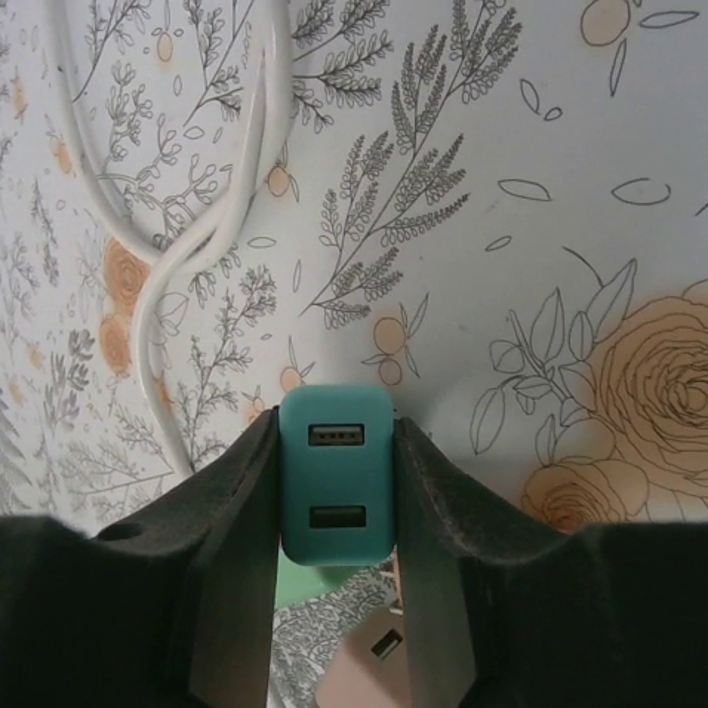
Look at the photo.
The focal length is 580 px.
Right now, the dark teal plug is 1.0 in from the gripper tips.
